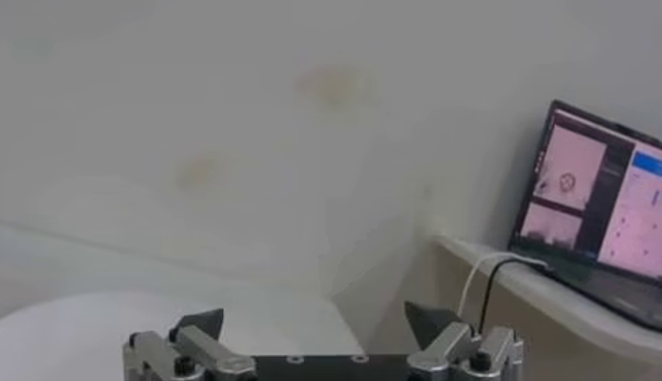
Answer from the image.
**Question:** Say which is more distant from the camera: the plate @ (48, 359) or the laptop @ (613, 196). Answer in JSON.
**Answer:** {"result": "laptop"}

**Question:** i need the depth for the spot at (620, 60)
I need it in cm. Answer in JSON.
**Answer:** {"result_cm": 80.2}

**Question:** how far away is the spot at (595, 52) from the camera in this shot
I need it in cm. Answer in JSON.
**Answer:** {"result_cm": 78.6}

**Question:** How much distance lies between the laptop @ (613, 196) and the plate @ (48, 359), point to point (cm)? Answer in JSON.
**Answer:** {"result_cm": 85.2}

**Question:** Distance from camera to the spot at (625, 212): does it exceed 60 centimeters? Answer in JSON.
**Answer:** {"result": true}

